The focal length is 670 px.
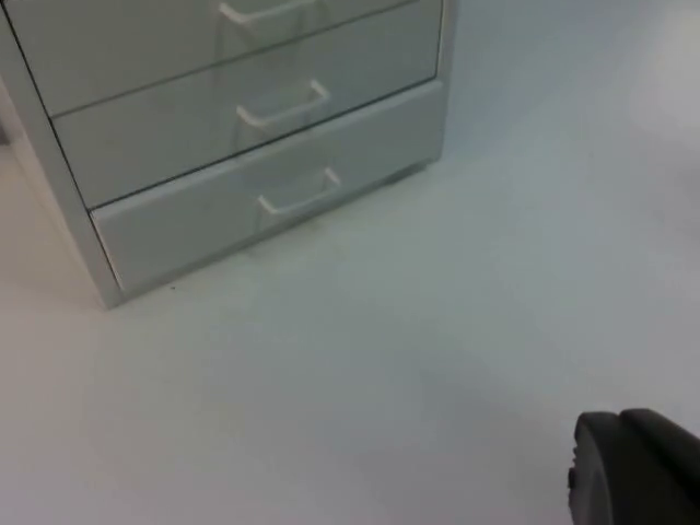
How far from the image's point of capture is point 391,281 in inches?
21.93

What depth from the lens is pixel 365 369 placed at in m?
0.495

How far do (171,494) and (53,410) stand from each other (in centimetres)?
11.4

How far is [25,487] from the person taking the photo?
433 mm

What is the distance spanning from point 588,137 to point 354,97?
11.11 inches

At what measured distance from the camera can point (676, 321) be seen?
0.524 m

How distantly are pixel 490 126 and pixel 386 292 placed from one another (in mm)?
268

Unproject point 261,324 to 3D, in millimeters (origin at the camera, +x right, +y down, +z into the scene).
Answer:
(-73, 39, 526)

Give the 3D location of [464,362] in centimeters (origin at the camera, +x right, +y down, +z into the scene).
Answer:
(8.1, 6.5, 49.8)

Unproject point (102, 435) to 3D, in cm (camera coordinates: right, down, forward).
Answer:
(-17.1, 10.9, 45.9)

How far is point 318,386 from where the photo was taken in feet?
1.589

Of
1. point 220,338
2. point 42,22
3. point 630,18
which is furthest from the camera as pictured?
point 630,18

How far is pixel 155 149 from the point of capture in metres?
0.475

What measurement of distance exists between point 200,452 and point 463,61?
57.2cm

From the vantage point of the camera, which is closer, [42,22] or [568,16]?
[42,22]

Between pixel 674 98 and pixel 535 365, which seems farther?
pixel 674 98

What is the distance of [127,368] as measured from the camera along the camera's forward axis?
1.633ft

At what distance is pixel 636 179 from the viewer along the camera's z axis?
648mm

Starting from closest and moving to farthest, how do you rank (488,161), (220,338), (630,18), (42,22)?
(42,22)
(220,338)
(488,161)
(630,18)

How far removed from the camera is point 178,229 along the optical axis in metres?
0.522

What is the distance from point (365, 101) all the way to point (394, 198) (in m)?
0.105

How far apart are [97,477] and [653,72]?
0.721 metres

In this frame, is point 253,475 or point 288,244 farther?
point 288,244
